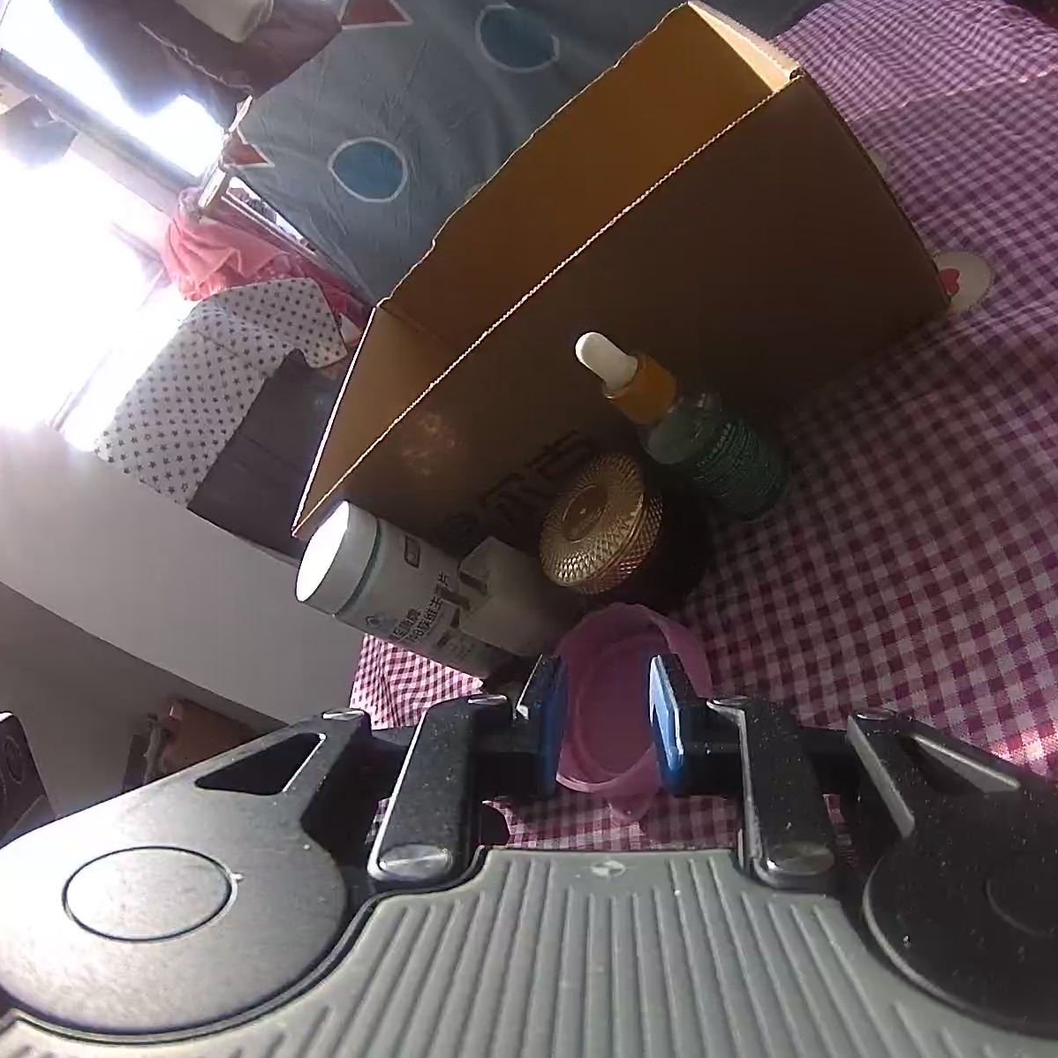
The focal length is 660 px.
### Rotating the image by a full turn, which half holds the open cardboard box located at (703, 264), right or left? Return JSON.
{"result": "right"}

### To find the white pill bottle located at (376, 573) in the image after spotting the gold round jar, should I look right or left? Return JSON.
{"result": "left"}

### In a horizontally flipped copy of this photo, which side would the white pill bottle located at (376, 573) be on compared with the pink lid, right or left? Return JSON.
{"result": "right"}

